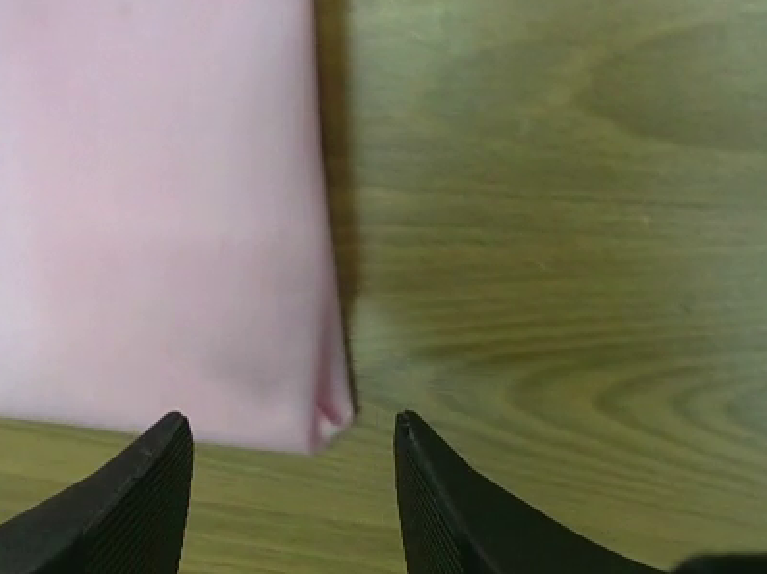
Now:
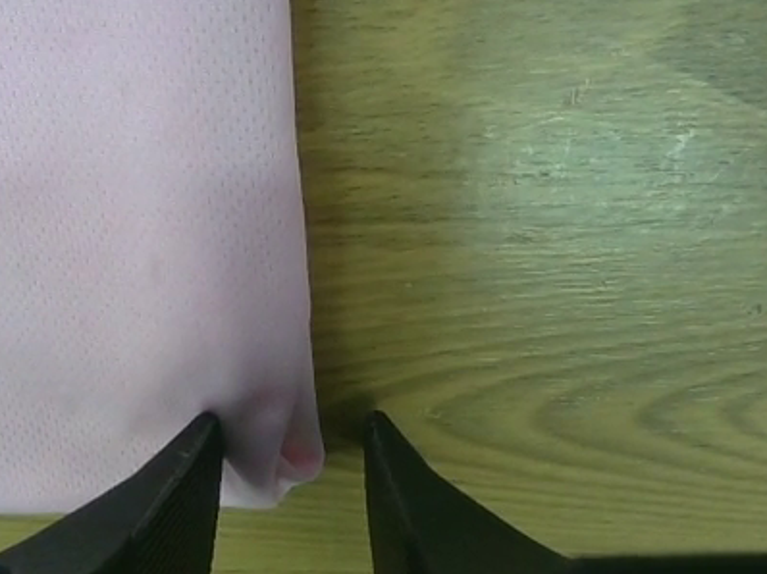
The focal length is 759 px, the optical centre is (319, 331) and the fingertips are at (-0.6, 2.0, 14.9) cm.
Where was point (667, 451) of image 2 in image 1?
[627, 437]
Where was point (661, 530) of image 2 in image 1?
[632, 517]
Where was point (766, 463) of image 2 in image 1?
[716, 457]
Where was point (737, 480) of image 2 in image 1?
[693, 472]
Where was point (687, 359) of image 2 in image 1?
[630, 351]
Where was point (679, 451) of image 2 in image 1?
[637, 438]
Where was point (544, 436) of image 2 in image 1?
[520, 413]
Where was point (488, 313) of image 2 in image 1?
[469, 300]
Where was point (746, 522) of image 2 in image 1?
[710, 518]
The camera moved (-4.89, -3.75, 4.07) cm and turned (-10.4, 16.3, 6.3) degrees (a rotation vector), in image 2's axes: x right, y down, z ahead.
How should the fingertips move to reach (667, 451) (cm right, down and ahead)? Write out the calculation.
Same point in image 1: (627, 437)
Lens distortion: small
With the camera's turn undone = (627, 437) rotated by (10.4, -16.3, -6.3) degrees = (396, 275)
Parallax in x = 396 - 667 = -271 px
Pixels from centre = 396 - 319 = 77 px
Depth = (focal length * move right - pixels from centre * move ahead) / parallax = (759 * (-4.89) - 77 * 4.07) / (-271) = (-3711.51 - 313.39) / (-271) = -4024.9 / (-271) = 14.9 cm
Right of the camera = (x - centre x) * depth / focal length = (667 - 319) * 14.9 / 759 = 6.8 cm
Down from the camera = (y - centre y) * depth / focal length = (451 - 331) * 14.9 / 759 = 2.4 cm
Offset = (right, down, depth) - fingertips = (6.8, 2.4, 14.9) - (-0.6, 2.0, 14.9) = (7.4, 0.4, 0.0) cm
Between the fingers? no
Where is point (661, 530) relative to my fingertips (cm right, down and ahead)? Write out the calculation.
Same point in image 1: (632, 517)
Lens distortion: small
With the camera's turn undone = (632, 517) rotated by (10.4, -16.3, -6.3) degrees = (405, 346)
Parallax in x = 405 - 661 = -256 px
Pixels from centre = 405 - 319 = 86 px
Depth = (focal length * move right - pixels from centre * move ahead) / parallax = (759 * (-4.89) - 86 * 4.07) / (-256) = (-3711.51 - 350.02) / (-256) = -4061.53 / (-256) = 15.9 cm
Right of the camera = (x - centre x) * depth / focal length = (661 - 319) * 15.9 / 759 = 7.2 cm
Down from the camera = (y - centre y) * depth / focal length = (530 - 331) * 15.9 / 759 = 4.2 cm
Offset = (right, down, depth) - fingertips = (7.2, 4.2, 15.9) - (-0.6, 2.0, 14.9) = (7.8, 2.2, 1.0) cm
Between the fingers? no
